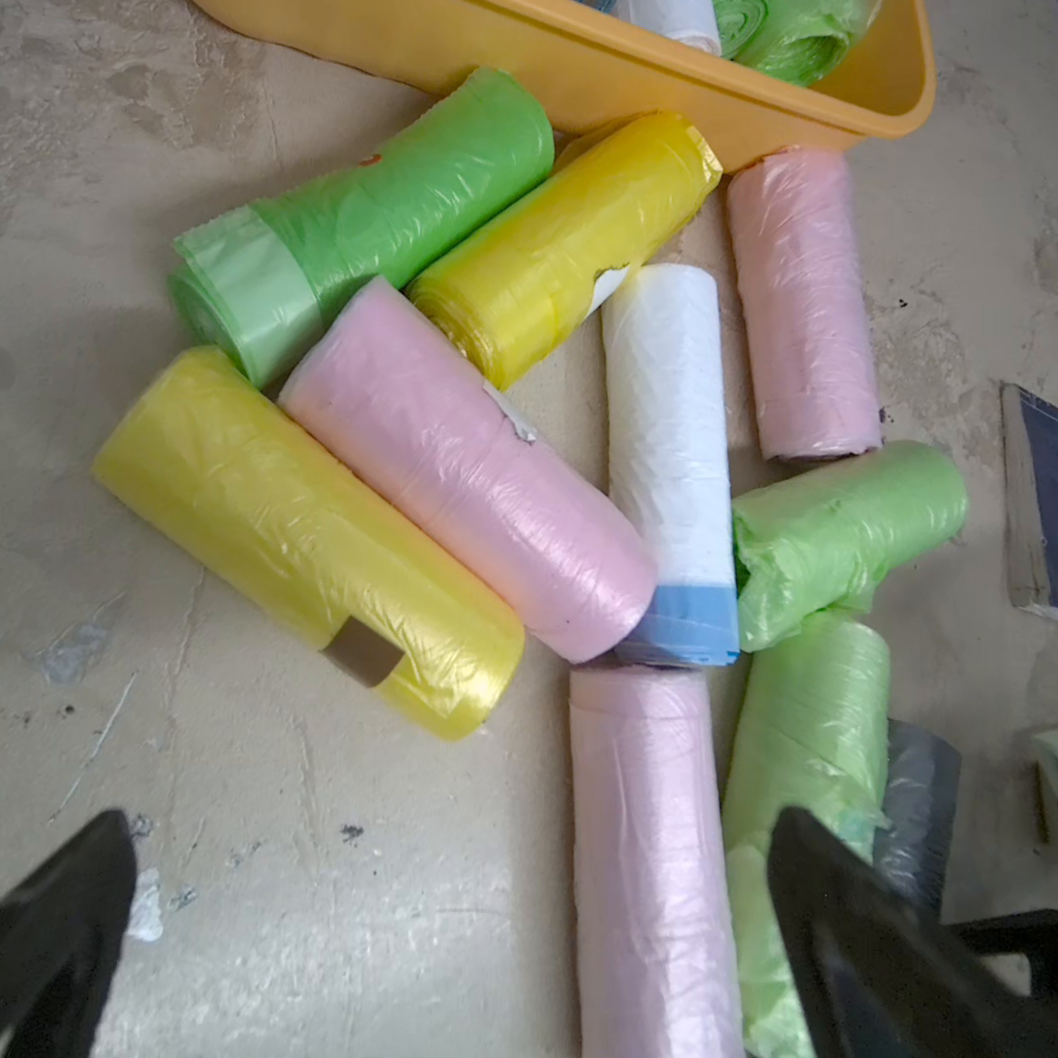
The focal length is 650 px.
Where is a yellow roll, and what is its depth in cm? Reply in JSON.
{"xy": [310, 546], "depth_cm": 17.4}
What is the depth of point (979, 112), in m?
0.459
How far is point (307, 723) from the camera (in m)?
0.207
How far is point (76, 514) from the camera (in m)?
0.192
